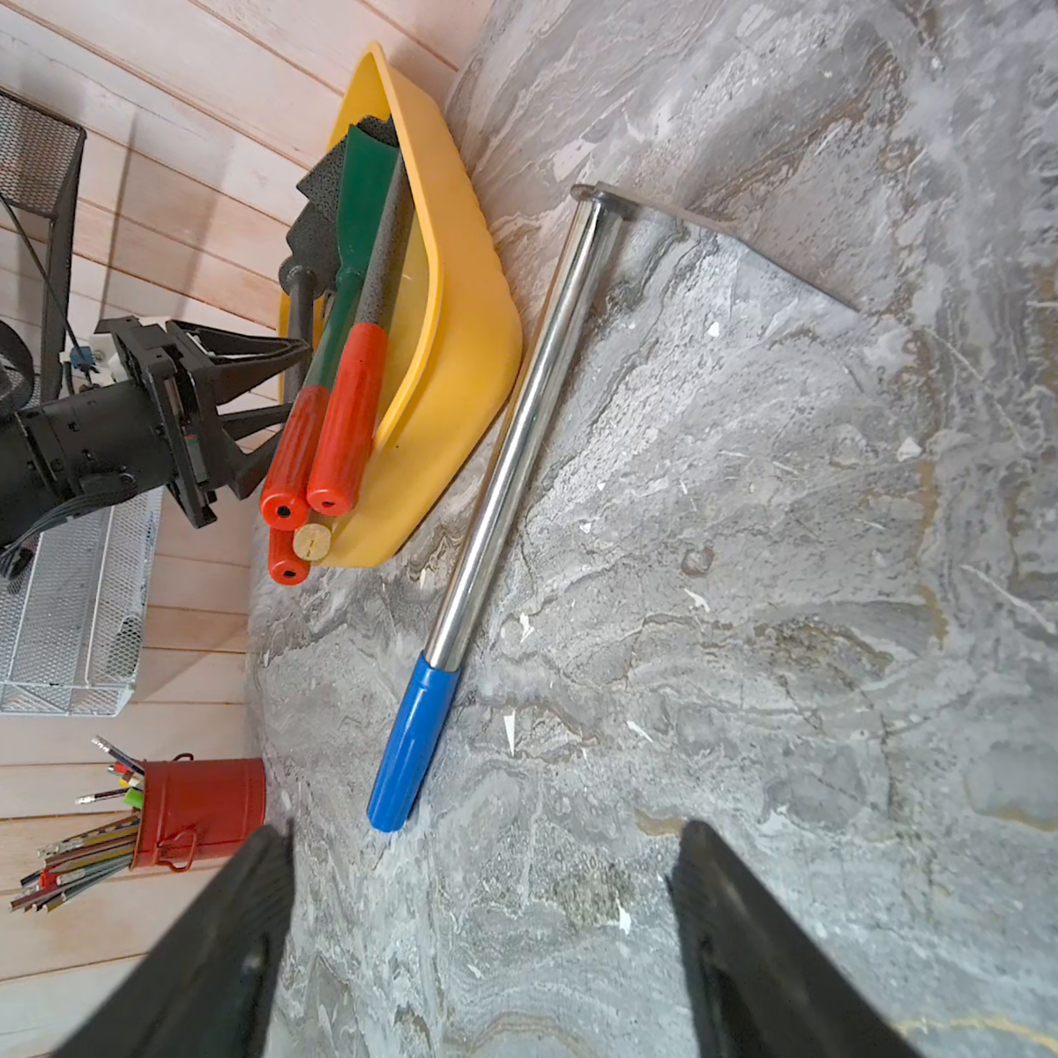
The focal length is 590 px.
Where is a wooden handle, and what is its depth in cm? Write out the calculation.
Pixel: (351, 416)
Edges: (327, 515), (376, 325)
Apparent size = √((376 - 327)² + (515 - 325)²) = 196 px
True size ≈ 11.3 cm
Distance from the camera = focal length · true size / apparent size = 590 · 11.3 / 196 = 34.0 cm
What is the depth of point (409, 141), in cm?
36.7
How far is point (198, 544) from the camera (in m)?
0.890
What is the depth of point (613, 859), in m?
0.242
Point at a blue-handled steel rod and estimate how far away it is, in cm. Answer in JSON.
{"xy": [492, 531], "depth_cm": 32.1}
